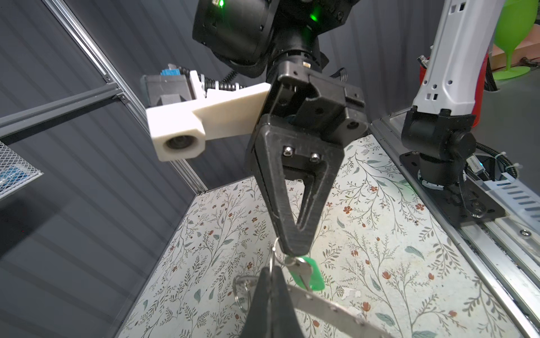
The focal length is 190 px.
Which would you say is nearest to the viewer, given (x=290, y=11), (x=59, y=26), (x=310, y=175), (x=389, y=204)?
(x=310, y=175)

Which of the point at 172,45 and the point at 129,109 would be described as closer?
the point at 172,45

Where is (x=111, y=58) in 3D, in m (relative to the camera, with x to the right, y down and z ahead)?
(-0.516, -0.335, 0.613)

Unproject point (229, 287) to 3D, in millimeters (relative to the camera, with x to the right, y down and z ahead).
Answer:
(-89, 239, 411)

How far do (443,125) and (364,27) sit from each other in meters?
0.37

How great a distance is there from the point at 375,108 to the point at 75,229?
892mm

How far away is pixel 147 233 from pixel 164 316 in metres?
0.27

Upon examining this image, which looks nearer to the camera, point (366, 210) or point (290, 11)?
point (290, 11)

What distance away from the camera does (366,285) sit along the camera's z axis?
30.3 cm

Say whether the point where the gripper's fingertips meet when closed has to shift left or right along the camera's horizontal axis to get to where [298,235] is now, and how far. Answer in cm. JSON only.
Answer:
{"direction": "right", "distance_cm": 1.9}

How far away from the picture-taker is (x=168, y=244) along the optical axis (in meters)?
0.65

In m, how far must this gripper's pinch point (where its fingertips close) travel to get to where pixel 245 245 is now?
0.41

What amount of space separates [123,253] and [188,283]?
227 mm

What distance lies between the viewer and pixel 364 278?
0.31 m

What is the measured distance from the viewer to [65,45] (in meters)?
0.54

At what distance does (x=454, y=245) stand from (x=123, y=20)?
917mm

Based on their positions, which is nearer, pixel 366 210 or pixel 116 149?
pixel 366 210

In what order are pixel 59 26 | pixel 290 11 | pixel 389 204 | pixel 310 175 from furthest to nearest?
1. pixel 59 26
2. pixel 389 204
3. pixel 290 11
4. pixel 310 175

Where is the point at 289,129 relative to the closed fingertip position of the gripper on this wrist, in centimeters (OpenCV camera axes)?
(1.5, -7.7, 4.1)

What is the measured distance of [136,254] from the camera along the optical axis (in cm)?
56.6

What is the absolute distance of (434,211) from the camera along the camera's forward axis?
340mm

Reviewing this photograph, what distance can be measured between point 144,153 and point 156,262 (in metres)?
0.35

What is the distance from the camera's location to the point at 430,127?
300mm

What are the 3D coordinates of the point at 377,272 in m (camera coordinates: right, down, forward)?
(0.175, 0.157, 0.309)

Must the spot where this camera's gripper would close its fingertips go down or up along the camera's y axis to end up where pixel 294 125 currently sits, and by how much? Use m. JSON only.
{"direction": "up", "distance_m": 0.080}

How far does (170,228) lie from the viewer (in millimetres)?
693

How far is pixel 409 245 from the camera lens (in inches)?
12.52
